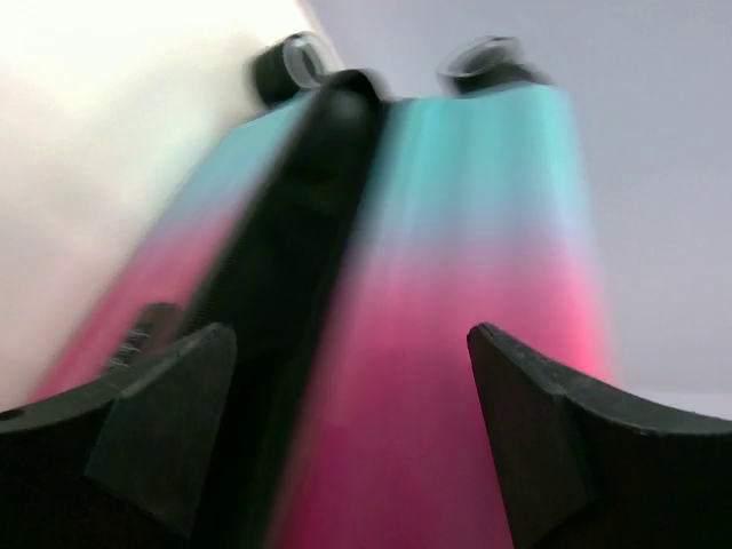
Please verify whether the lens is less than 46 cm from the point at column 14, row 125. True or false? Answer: true
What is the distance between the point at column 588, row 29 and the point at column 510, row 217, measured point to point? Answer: about 0.341 m
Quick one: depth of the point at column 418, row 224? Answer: about 0.204 m
